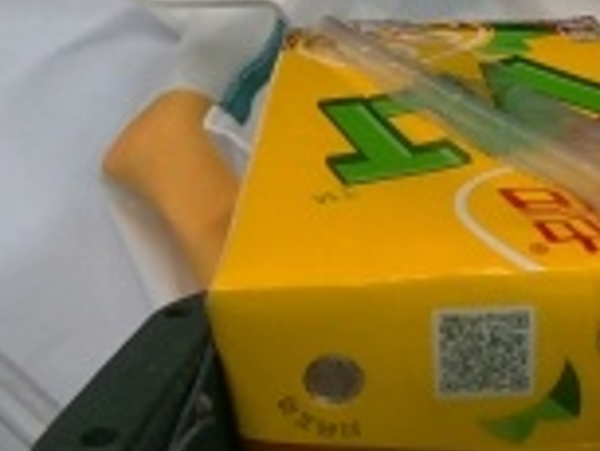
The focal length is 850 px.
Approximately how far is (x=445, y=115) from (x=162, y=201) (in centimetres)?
14.4

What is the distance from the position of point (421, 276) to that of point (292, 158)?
34 millimetres

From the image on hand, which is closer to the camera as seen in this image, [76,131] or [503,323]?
[503,323]

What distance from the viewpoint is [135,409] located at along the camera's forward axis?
0.072m

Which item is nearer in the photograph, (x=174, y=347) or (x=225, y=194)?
(x=174, y=347)

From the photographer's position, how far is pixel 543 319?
7.7 cm

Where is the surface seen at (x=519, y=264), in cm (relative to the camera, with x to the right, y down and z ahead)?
(2.1, 0.4, 7.7)

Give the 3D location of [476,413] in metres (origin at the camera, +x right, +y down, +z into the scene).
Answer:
(0.018, 0.019, 0.082)

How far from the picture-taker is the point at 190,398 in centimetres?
7.8

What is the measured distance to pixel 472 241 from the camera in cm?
8.3

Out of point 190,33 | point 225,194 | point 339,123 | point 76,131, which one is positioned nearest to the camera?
point 339,123

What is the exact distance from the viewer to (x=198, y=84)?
0.280m

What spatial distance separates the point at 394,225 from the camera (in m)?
0.087

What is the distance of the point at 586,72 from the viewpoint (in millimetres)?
146

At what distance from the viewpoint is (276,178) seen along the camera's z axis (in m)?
0.101

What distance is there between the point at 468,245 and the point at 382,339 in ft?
0.041

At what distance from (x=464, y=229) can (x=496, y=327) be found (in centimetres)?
1.2
